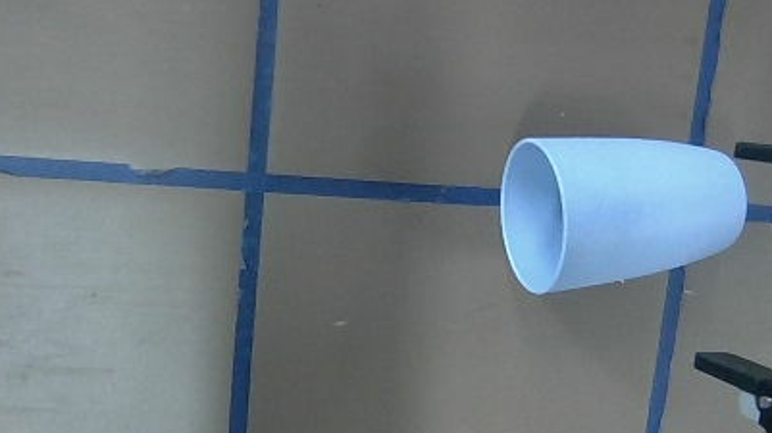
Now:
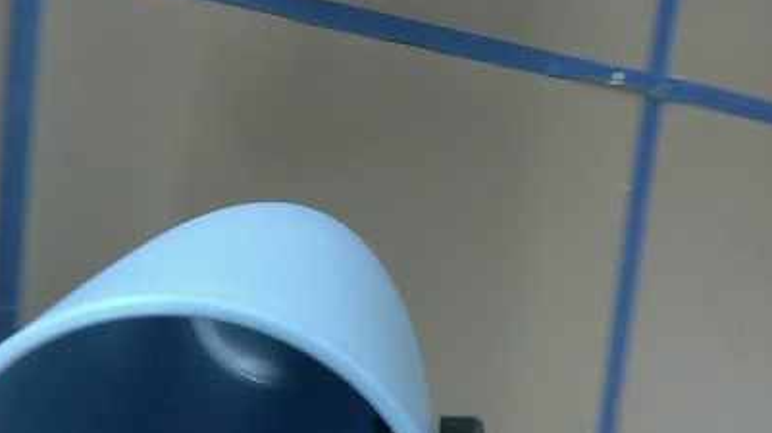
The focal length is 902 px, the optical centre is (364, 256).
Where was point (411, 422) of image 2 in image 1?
moved
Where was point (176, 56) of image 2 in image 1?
out of view
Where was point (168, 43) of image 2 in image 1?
out of view
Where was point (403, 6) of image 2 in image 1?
out of view
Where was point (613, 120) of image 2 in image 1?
out of view
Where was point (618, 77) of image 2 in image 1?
out of view
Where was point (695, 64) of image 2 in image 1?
out of view
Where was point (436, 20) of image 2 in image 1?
out of view
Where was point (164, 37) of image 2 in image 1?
out of view
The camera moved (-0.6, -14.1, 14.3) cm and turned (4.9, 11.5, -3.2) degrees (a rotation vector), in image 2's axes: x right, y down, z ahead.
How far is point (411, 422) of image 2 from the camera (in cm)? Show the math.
Same point in image 1: it moved, so can't triangulate
Estimated depth ≈ 13.2 cm
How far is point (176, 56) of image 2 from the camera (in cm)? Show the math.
Same point in image 1: out of view, so can't triangulate
Estimated depth ≈ 30.5 cm
